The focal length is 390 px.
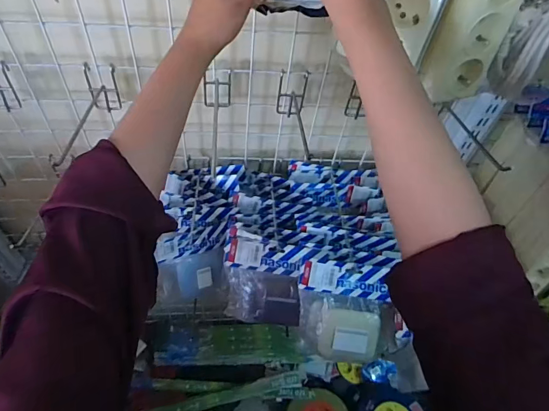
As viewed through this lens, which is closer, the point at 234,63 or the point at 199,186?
the point at 234,63

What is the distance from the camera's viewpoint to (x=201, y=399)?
117.7 centimetres

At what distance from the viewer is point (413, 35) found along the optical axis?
0.366m

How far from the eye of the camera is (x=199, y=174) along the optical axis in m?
0.688

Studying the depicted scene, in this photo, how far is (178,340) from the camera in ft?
4.117

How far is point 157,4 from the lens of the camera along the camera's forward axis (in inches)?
19.38

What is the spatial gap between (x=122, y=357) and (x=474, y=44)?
0.413 metres

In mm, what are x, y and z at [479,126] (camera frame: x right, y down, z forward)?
(315, -122, 618)

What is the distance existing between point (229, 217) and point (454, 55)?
37.6 centimetres

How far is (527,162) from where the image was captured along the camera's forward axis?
59.2 centimetres

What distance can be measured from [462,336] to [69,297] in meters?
0.273

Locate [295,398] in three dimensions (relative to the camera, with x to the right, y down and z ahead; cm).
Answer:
(6.4, 60.3, 122.2)

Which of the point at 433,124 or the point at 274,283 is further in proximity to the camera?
the point at 274,283

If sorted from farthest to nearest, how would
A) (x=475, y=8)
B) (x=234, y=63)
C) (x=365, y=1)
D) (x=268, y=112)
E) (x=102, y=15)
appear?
(x=268, y=112) → (x=234, y=63) → (x=102, y=15) → (x=475, y=8) → (x=365, y=1)

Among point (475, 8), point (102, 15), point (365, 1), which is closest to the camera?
point (365, 1)

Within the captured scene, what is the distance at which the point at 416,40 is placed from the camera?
366mm

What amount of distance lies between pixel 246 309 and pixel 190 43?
0.394 meters

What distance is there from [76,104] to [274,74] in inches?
11.76

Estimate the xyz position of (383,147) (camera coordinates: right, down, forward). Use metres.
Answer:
(0.087, -0.046, 0.316)

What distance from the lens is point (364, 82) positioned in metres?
0.308

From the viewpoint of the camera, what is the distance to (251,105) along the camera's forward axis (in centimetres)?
62.9

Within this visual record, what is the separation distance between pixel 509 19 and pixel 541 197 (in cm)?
30.1

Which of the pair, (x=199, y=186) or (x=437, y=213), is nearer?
(x=437, y=213)
